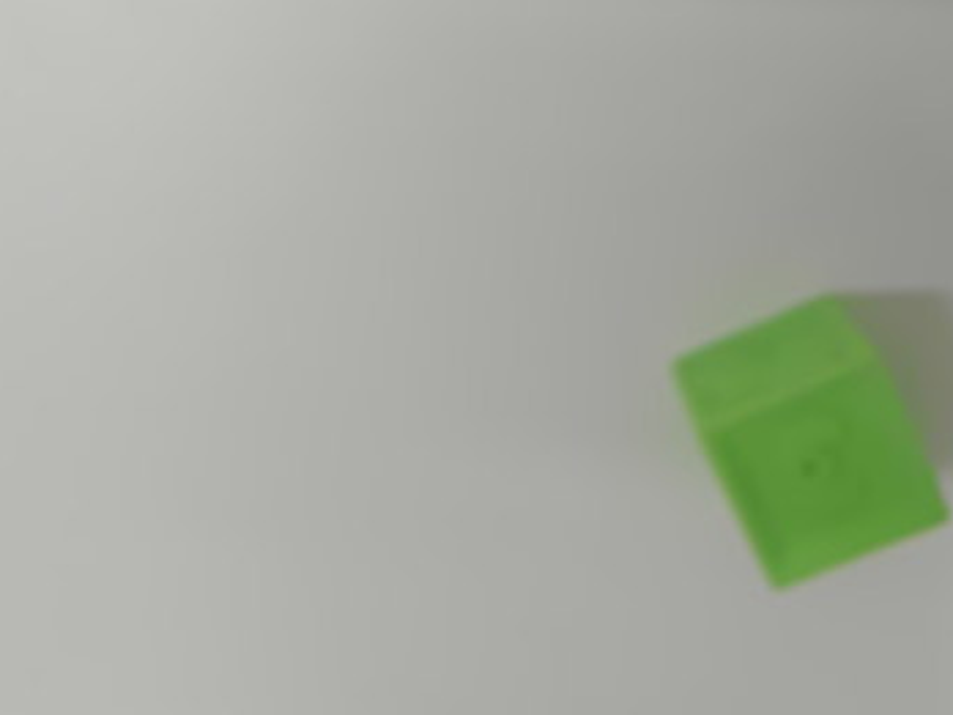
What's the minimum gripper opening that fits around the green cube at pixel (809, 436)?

53 millimeters

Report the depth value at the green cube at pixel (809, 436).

383 millimeters

